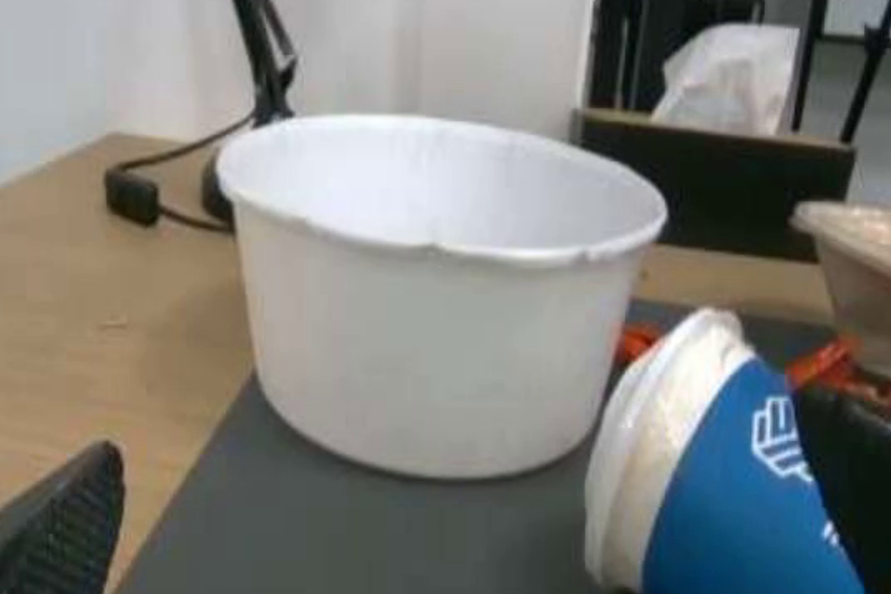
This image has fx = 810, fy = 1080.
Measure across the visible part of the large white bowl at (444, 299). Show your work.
Real size: about 17.7 cm
Edge pixels: (242, 274), (620, 322)
Apparent size = sqrt((620 - 242)^2 + (322 - 274)^2) = 381 px
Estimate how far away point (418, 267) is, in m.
0.322
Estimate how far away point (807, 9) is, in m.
2.408
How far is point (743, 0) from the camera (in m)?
2.565
